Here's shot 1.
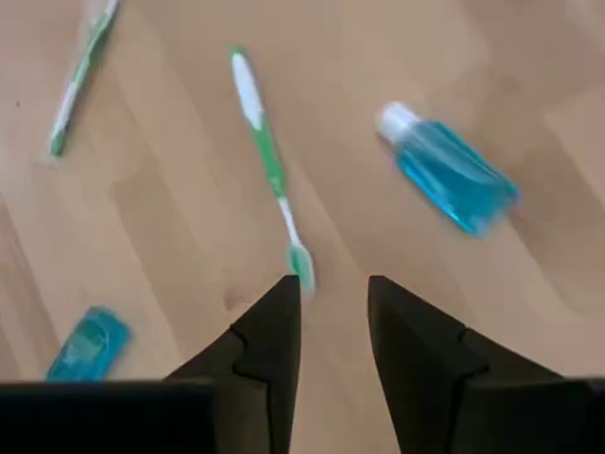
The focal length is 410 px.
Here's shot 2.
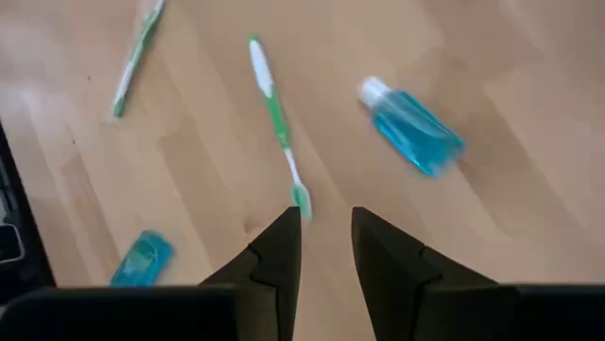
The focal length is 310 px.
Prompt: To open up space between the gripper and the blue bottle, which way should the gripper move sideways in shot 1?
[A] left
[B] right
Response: [A]

